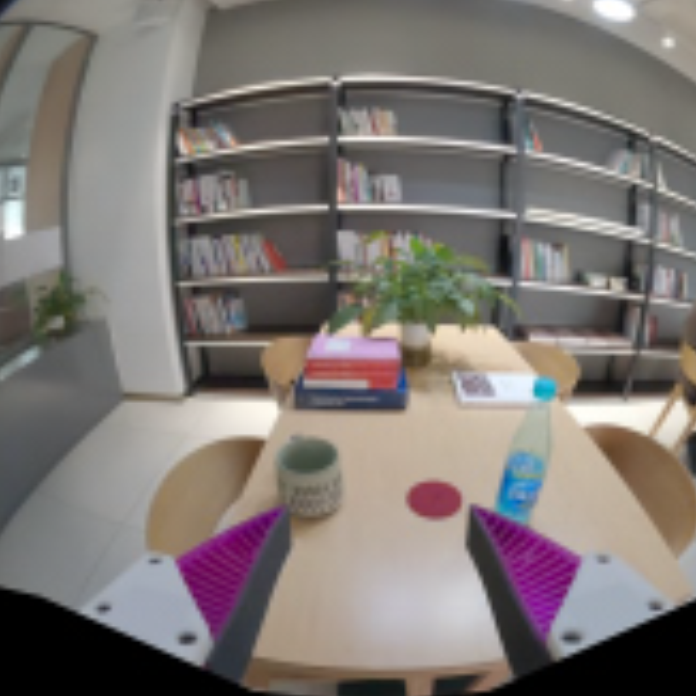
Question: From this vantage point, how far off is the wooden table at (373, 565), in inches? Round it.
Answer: 17 in

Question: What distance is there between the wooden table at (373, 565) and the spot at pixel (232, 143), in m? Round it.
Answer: 2.43 m

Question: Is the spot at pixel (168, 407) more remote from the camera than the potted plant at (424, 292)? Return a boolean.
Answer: true

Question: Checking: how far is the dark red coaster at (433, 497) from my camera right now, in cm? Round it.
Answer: 55 cm

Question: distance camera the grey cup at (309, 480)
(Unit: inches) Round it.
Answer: 19 in

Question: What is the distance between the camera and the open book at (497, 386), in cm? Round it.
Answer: 89 cm

